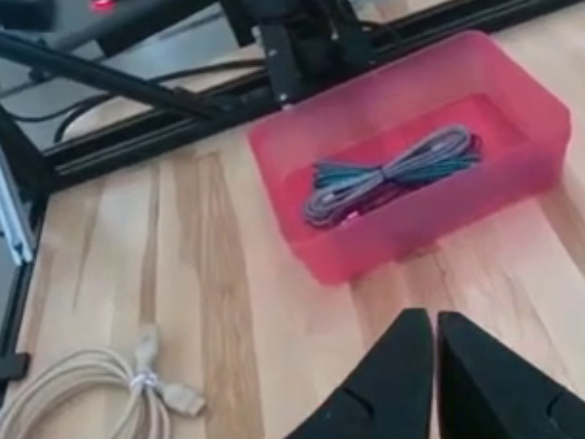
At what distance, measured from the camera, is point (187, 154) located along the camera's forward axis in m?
0.752

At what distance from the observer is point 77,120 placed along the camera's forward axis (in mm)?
888

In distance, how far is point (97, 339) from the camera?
23.32 inches

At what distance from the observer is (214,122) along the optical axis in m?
0.753

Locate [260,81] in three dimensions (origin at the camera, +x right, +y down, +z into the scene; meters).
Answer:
(-0.036, -0.167, 0.777)

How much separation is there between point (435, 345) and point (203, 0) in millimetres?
959

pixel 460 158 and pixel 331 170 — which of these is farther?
pixel 331 170

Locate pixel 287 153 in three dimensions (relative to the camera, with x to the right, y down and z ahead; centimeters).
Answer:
(-0.3, -6.8, 64.8)

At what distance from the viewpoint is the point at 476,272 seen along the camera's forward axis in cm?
49.3

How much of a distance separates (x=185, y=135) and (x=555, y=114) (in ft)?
1.411

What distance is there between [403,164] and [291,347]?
0.625 ft

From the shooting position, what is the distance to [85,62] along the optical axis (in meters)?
0.697

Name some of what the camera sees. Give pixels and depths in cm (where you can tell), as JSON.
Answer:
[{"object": "cream coiled cable", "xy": [97, 403]}, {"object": "dark bundled USB cable", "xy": [383, 170]}, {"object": "red tray", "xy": [524, 149], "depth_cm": 48.5}]

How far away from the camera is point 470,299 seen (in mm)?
477

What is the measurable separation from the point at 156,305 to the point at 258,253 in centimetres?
10.4

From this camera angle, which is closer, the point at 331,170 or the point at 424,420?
the point at 424,420

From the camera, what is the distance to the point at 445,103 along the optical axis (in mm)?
648

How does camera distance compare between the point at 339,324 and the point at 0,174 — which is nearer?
the point at 339,324
